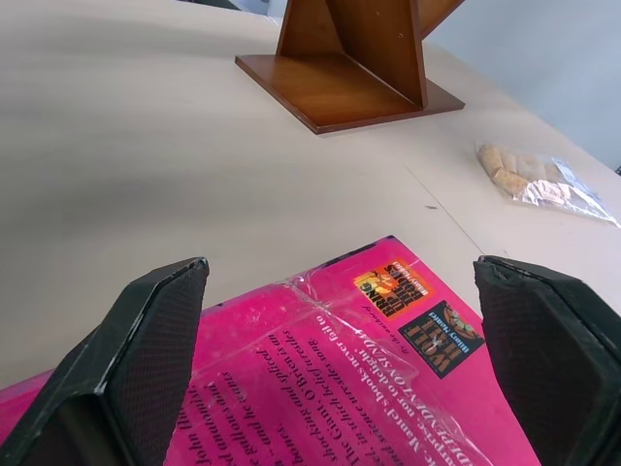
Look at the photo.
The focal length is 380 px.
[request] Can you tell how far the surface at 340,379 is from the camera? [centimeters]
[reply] About 16.7 cm.
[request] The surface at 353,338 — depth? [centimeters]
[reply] About 18.3 cm.
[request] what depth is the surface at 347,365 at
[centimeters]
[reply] About 17.3 cm.
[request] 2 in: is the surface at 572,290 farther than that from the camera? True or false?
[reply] True.
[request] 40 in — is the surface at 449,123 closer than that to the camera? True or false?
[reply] True.
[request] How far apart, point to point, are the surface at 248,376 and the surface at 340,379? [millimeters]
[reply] About 40 mm.
